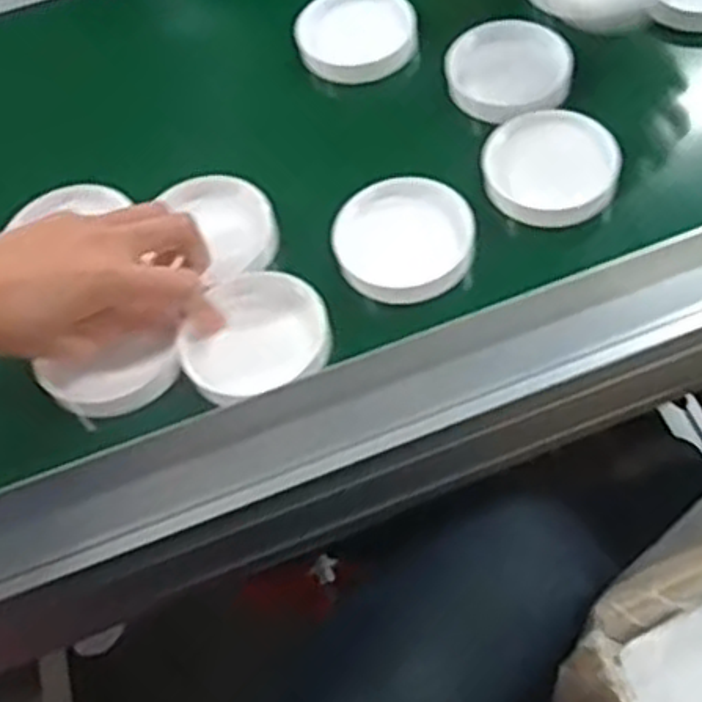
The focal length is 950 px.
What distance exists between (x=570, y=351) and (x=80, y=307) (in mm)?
255

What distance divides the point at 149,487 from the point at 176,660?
32.01 inches

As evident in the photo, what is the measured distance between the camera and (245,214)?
574mm

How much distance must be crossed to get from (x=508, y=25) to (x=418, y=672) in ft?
1.325

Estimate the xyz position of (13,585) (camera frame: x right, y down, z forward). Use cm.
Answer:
(-15.7, 10.9, 48.0)

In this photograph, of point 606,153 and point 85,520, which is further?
point 606,153

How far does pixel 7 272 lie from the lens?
0.499 m

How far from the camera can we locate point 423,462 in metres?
0.508

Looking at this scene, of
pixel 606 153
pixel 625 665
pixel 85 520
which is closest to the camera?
pixel 625 665

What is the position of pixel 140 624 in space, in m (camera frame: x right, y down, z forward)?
(-0.259, 0.340, 1.265)

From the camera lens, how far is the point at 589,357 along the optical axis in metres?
0.491

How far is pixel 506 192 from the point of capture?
54.9 centimetres

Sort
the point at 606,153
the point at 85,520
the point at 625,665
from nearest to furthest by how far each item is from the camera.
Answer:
1. the point at 625,665
2. the point at 85,520
3. the point at 606,153

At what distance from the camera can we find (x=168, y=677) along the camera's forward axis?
1228 mm

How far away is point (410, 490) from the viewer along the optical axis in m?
0.532

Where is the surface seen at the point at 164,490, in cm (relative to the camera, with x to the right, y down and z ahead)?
(-9.0, 6.8, 49.0)

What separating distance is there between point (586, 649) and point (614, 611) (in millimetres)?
21

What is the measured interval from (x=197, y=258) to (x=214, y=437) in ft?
0.342

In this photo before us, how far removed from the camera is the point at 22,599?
485mm

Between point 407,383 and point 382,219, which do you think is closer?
point 407,383

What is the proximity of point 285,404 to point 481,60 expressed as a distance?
27.5 centimetres

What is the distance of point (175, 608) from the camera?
1.253m

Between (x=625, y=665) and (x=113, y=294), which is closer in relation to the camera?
(x=625, y=665)
